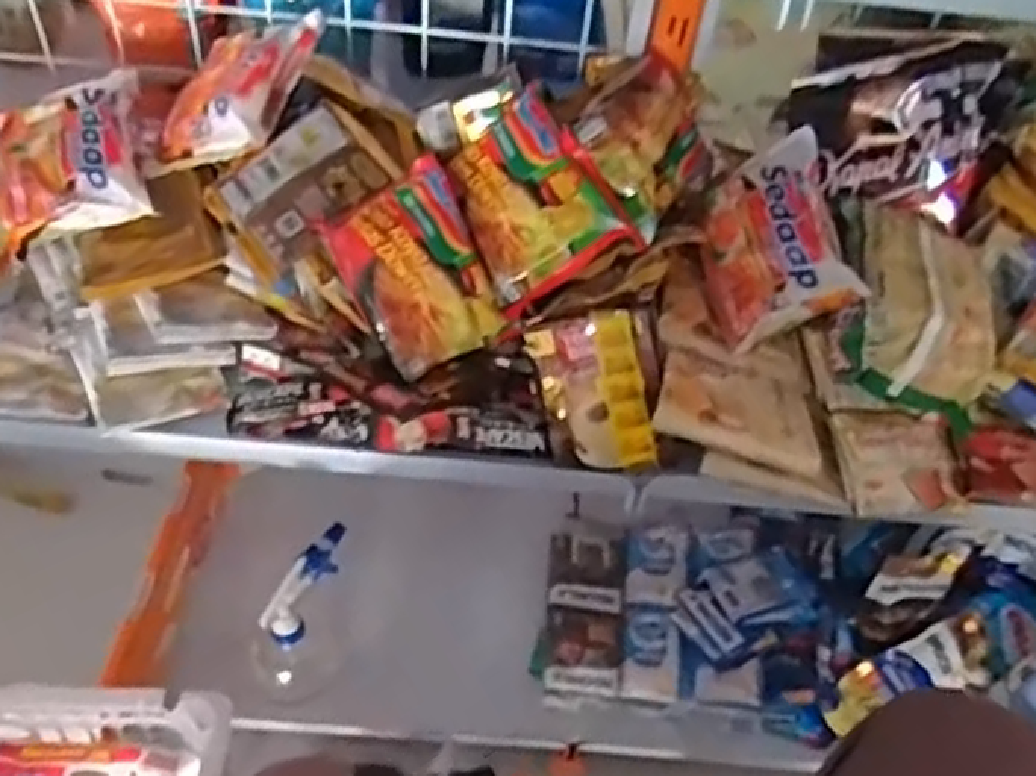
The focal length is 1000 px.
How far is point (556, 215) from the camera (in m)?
0.694
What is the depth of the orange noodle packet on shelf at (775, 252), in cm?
73.4
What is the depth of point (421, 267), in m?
0.682
